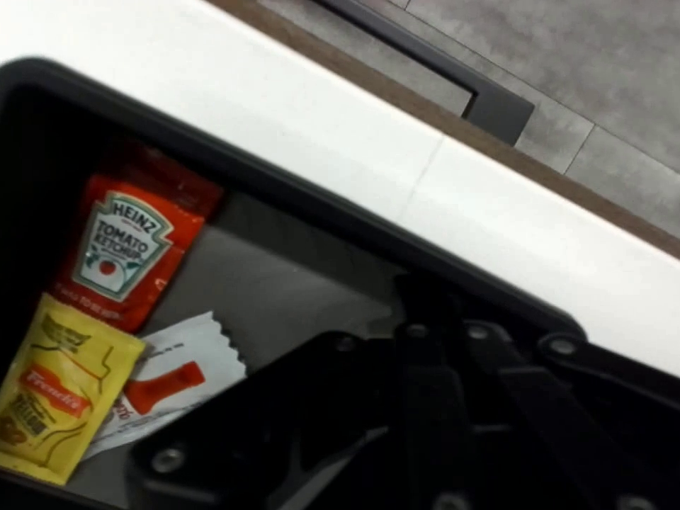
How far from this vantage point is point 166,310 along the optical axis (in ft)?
0.610

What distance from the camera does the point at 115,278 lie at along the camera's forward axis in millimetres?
171

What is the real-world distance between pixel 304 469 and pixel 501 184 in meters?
0.125

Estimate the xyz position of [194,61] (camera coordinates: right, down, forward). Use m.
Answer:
(-0.046, -0.061, 0.164)

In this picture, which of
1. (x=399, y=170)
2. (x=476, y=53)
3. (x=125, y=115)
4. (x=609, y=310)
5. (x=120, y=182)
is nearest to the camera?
(x=125, y=115)

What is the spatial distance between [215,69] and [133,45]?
26mm

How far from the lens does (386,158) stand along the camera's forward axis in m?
0.181

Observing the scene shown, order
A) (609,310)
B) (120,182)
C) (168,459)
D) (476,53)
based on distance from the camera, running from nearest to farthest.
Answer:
(168,459) → (120,182) → (609,310) → (476,53)

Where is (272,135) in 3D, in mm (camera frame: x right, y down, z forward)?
(-23, -40, 174)

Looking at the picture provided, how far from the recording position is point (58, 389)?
17.7cm

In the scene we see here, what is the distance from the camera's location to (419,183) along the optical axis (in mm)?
186

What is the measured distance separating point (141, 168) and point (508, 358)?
0.121m

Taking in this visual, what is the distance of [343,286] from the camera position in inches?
7.52

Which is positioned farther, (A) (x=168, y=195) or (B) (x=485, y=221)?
(B) (x=485, y=221)

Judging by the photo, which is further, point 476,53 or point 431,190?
point 476,53

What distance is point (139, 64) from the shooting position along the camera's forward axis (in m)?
0.162

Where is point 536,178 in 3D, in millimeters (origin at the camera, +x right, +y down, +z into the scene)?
(72, -28, 194)

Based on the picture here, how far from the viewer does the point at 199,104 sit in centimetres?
16.8

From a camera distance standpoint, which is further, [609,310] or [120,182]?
[609,310]

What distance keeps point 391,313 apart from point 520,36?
73.4 centimetres

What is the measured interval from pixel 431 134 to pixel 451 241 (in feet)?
0.132

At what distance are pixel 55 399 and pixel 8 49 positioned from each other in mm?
116

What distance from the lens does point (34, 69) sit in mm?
115
